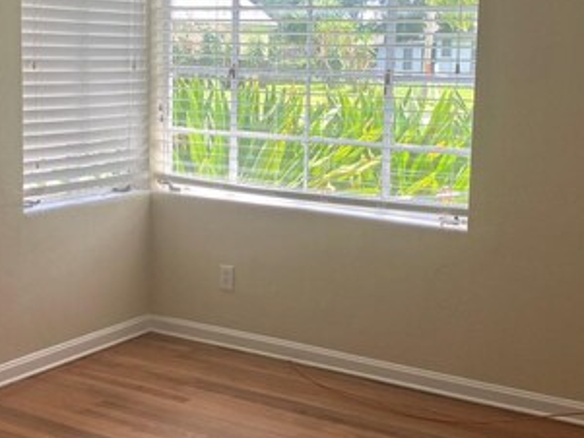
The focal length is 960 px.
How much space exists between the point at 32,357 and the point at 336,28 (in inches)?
78.9

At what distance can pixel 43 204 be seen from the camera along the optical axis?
14.1ft

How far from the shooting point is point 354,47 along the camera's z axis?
4.25 metres

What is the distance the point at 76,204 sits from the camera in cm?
444

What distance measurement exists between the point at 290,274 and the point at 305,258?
119mm

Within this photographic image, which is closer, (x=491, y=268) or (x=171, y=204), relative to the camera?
(x=491, y=268)

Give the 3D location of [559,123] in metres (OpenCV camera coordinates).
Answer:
(1.05, -0.38, 3.78)

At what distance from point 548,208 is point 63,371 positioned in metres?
2.24

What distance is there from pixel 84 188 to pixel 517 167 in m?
2.00

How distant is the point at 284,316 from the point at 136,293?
821 mm

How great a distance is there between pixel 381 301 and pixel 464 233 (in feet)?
1.68

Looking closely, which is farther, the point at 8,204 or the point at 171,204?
the point at 171,204

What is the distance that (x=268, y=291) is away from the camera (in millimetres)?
4605

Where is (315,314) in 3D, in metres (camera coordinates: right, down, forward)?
(0.11, 0.44, 4.49)

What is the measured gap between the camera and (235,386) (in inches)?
166

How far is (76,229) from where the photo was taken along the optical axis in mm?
4448

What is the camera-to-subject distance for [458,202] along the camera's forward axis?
13.4 feet

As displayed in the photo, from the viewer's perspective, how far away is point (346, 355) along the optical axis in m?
4.43

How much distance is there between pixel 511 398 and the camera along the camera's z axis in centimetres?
404

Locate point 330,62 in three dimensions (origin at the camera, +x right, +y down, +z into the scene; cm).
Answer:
(18, -71, 433)
